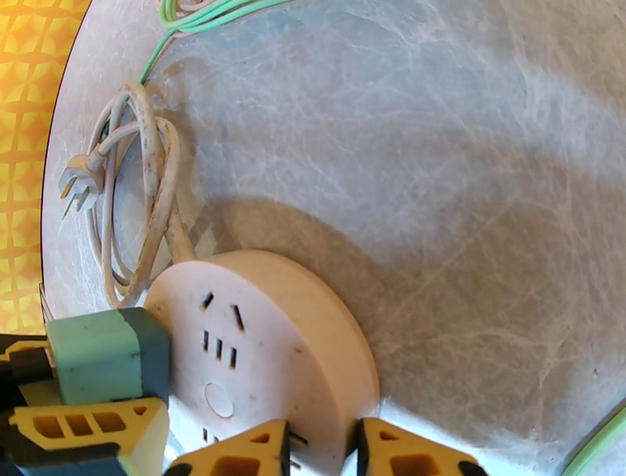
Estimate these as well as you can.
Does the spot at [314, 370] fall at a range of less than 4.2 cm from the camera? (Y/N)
N

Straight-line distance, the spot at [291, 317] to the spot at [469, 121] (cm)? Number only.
7.3

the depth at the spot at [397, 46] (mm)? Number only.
85

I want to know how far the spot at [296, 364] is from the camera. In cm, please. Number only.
8.4

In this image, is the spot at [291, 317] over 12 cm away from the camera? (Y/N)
N

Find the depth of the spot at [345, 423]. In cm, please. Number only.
8.1

